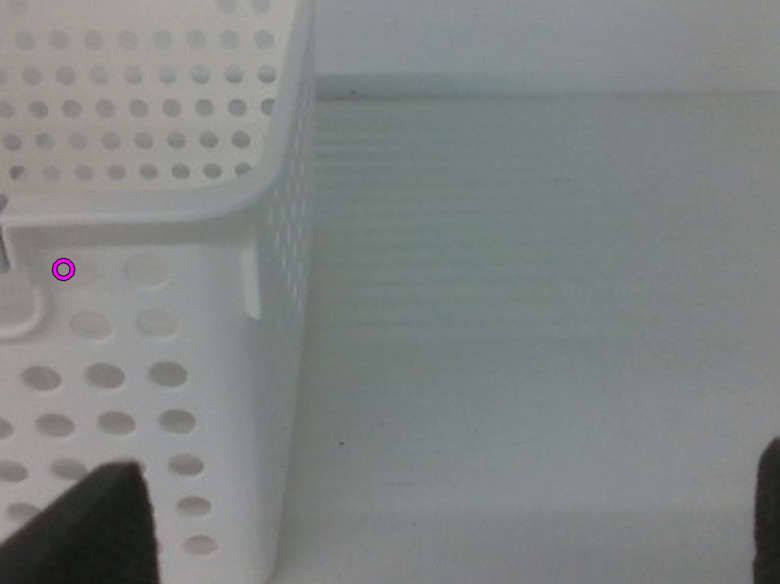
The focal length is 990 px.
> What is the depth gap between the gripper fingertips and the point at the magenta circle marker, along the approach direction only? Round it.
5 in
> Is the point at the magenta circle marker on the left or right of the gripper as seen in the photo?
left
